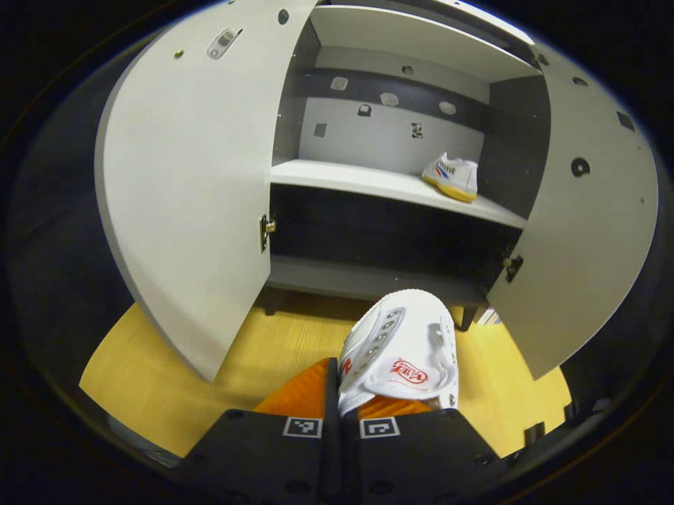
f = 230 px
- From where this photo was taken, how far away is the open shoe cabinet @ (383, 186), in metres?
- 0.312 metres
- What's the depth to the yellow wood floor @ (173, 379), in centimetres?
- 26.1 centimetres
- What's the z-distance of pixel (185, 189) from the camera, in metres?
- 0.133 metres
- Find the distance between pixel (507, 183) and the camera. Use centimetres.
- 36.3 centimetres
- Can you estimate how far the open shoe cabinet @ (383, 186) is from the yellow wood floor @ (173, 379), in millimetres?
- 526 millimetres
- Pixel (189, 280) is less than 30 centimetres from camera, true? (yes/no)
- yes
